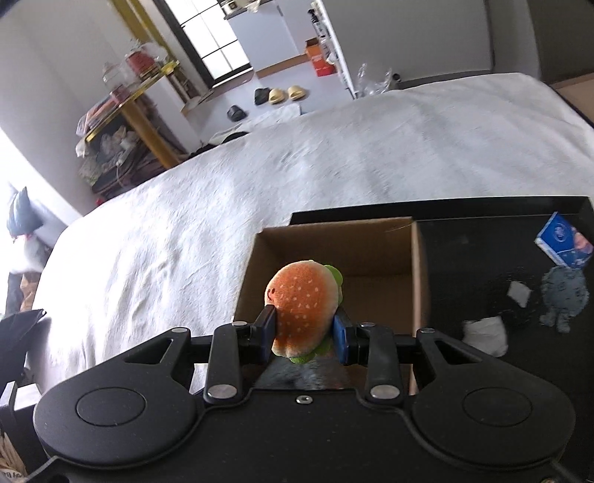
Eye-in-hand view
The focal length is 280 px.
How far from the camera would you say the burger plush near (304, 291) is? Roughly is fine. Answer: The depth is 133 mm.
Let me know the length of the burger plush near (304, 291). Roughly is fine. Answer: I'd put the burger plush near (304, 291) at 50 mm.
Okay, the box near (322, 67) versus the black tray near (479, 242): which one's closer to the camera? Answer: Pretty sure it's the black tray.
